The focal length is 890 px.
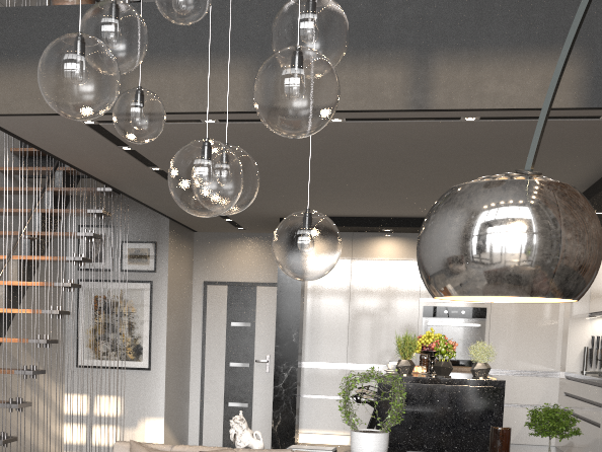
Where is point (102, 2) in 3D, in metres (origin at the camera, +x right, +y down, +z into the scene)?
(-0.61, -0.67, 2.91)

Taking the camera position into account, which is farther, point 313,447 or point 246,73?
point 246,73

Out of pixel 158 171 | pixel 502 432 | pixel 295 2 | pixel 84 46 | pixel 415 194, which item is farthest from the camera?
pixel 415 194

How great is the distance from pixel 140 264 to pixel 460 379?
4.59 m

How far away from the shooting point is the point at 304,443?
31.3 feet

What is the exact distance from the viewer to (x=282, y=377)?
9349 millimetres

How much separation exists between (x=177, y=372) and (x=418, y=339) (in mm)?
4119

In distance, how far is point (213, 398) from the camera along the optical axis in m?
10.8

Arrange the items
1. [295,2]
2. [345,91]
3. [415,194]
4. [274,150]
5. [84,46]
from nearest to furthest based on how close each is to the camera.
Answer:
[84,46] → [295,2] → [345,91] → [274,150] → [415,194]

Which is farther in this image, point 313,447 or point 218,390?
point 218,390

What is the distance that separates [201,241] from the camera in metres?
11.1

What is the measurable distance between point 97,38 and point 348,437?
7345mm

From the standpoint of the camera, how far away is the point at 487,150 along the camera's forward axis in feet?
19.9

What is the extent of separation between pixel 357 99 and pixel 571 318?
4961mm

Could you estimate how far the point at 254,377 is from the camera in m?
10.8

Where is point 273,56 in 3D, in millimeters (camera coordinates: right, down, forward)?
(-79, -440, 2529)

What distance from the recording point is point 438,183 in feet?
24.0

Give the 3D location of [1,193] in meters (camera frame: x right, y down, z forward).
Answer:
(-2.74, -0.31, 8.21)

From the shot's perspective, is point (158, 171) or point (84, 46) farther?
point (158, 171)

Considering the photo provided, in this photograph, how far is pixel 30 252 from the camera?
7.49 metres

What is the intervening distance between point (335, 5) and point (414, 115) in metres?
2.40

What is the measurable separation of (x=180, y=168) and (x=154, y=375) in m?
7.27

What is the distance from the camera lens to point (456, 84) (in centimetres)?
506
